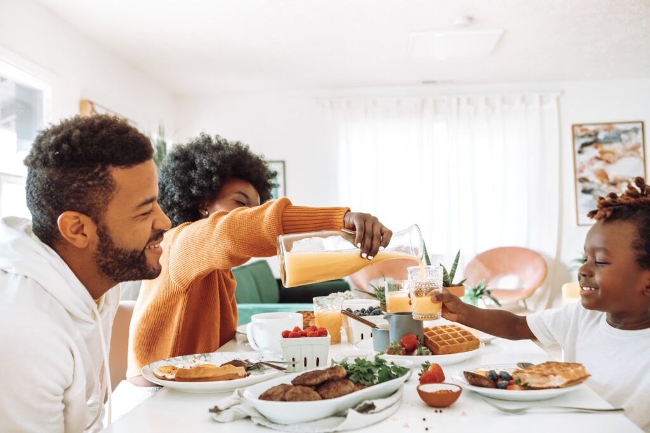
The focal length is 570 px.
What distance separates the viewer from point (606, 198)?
5.27 feet

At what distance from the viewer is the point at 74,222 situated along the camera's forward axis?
1166mm

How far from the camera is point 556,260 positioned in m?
6.32

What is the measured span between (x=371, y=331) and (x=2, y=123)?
10.1 feet

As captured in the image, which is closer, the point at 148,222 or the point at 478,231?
the point at 148,222

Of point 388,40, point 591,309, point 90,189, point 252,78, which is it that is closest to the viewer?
point 90,189

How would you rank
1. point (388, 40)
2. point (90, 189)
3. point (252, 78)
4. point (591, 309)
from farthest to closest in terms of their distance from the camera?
point (252, 78) → point (388, 40) → point (591, 309) → point (90, 189)

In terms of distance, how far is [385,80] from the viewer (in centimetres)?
623

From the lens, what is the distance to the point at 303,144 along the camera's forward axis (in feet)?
21.6

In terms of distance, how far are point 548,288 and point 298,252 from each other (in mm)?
5578

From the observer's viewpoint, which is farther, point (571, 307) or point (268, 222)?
point (571, 307)

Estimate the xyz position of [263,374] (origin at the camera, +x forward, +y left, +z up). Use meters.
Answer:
(1.20, 0.13, -0.34)

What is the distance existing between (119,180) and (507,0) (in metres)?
3.60

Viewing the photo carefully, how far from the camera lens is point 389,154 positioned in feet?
21.2

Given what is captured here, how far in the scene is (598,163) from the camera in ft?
20.7

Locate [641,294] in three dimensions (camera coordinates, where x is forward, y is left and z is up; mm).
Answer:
(1472, -824, -203)

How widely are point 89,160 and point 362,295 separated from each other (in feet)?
6.63

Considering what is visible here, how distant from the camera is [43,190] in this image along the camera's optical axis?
1.16 metres

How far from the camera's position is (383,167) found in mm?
6461

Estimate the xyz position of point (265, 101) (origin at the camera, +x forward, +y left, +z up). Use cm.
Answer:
(659, 70, 134)

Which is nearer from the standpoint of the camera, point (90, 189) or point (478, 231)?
point (90, 189)

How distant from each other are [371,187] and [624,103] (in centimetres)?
298

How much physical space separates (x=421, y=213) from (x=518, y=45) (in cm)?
212
